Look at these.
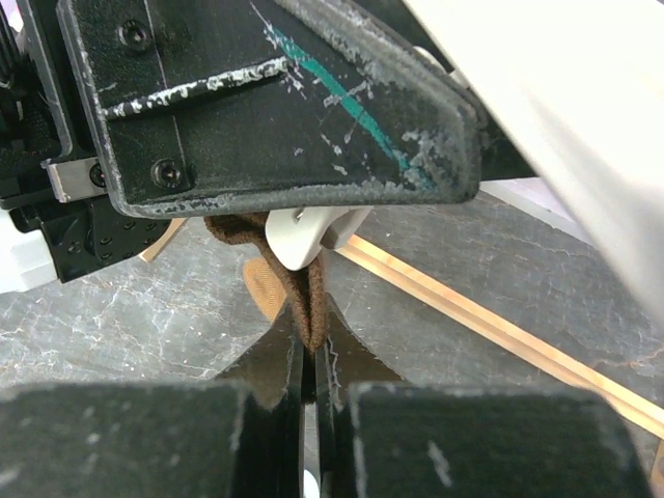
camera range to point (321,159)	85 mm
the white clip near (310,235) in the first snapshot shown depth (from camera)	110 mm
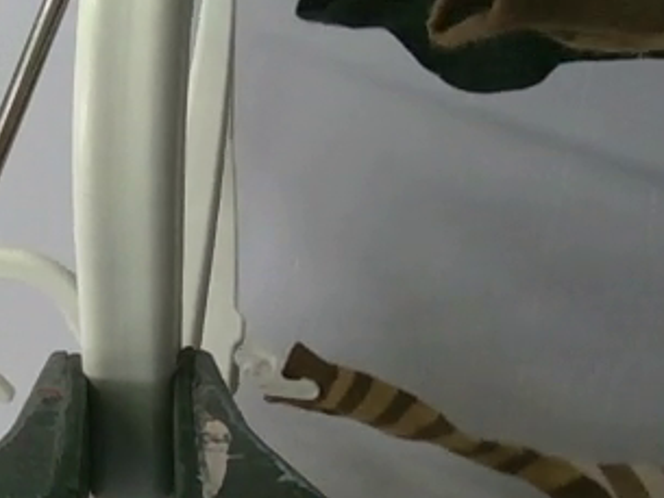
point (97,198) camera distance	120 mm
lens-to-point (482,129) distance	672 mm
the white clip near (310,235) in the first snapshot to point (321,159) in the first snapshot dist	29 mm
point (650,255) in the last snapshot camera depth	682 mm
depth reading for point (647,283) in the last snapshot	677 mm
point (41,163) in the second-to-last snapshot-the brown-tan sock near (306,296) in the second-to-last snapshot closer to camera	the brown-tan sock near (306,296) in the second-to-last snapshot
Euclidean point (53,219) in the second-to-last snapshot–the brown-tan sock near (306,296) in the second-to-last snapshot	145 mm
